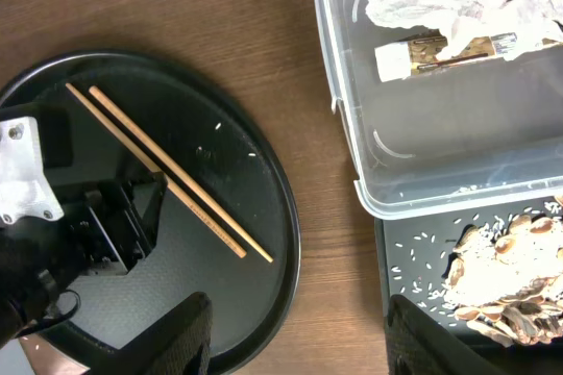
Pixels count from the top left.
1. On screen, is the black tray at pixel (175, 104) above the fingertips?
yes
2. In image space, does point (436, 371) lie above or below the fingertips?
below
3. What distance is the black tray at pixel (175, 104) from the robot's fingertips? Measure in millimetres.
274
